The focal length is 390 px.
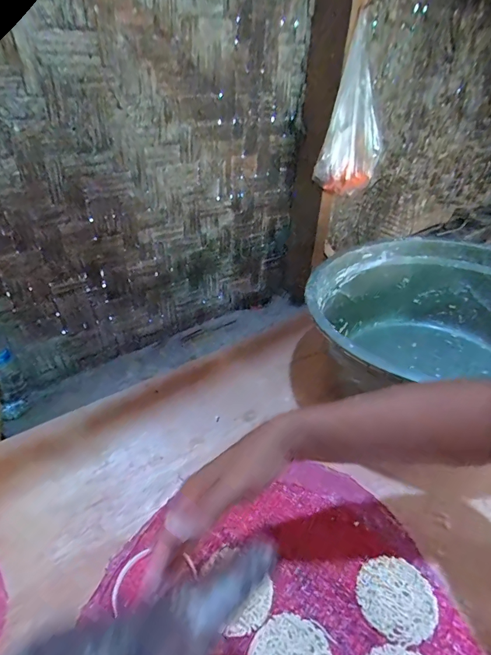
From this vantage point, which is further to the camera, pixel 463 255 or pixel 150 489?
pixel 463 255

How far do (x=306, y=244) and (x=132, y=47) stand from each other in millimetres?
575

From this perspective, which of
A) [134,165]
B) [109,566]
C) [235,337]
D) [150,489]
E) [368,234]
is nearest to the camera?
[109,566]

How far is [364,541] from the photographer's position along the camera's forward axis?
0.467m

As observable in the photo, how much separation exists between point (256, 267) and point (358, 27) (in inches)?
21.37

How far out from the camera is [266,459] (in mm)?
297

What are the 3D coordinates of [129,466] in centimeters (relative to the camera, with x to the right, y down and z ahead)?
(-16.1, 19.3, 54.4)

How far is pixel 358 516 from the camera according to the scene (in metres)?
0.483

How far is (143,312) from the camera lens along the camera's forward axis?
2.892ft

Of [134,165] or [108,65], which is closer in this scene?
[108,65]

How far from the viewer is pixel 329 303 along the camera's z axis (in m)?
0.734

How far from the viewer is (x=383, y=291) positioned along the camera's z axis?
78.1 centimetres

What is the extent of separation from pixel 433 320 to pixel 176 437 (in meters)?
0.549

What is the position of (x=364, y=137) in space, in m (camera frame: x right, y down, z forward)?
(0.250, -0.398, 0.820)

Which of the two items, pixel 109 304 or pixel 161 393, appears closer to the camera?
pixel 161 393

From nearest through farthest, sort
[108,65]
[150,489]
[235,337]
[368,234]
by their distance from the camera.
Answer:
1. [150,489]
2. [108,65]
3. [235,337]
4. [368,234]

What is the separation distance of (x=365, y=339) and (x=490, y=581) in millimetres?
430

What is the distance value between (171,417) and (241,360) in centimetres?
19.9

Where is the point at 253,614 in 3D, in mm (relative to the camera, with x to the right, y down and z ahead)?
(8, 291, 396)

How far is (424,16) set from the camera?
1.152 meters

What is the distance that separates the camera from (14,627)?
0.396m

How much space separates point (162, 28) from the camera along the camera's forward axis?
0.621m
